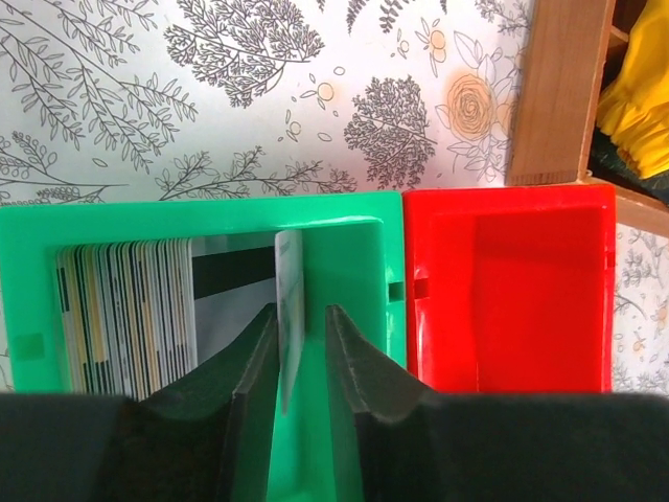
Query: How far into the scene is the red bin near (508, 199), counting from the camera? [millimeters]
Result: 181 millimeters
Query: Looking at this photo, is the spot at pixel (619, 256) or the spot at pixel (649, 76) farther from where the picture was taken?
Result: The spot at pixel (619, 256)
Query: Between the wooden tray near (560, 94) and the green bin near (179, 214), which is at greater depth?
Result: The wooden tray
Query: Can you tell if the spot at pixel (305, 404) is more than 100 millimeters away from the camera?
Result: Yes
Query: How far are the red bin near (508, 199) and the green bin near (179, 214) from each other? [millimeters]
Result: 126 millimeters
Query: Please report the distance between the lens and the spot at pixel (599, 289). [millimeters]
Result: 212 millimeters
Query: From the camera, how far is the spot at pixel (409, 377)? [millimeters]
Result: 87 millimeters
